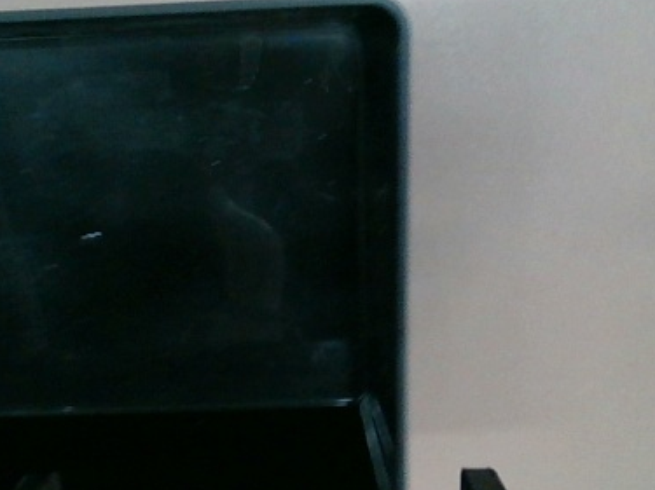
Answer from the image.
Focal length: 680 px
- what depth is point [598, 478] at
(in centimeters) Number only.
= 43.5
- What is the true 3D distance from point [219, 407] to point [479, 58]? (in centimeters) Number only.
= 24.9
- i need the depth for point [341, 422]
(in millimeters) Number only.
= 393
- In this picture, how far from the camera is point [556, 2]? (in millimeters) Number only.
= 340
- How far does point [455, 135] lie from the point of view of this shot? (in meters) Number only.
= 0.361
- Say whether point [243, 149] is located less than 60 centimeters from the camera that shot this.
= Yep
